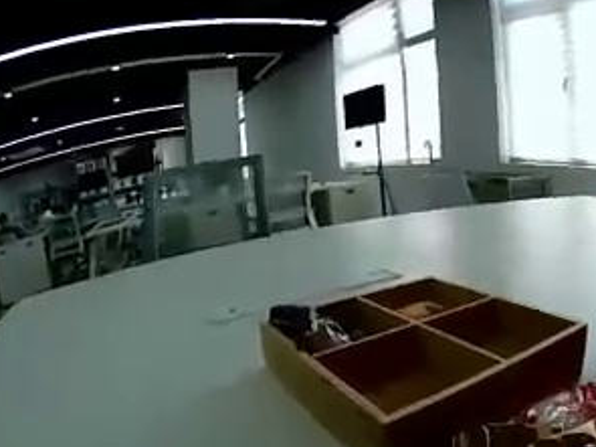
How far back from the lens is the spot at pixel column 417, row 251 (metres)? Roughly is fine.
Depth: 0.78 m.
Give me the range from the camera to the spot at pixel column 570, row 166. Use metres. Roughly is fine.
I'd say 2.24 m.
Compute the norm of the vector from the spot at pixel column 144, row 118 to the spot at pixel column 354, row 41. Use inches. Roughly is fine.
Around 138 in.
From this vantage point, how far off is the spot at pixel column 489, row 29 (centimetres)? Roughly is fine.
Close to 268 cm.
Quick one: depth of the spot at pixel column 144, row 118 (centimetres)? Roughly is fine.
Around 625 cm.
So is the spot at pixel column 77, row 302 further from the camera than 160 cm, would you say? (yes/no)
No.
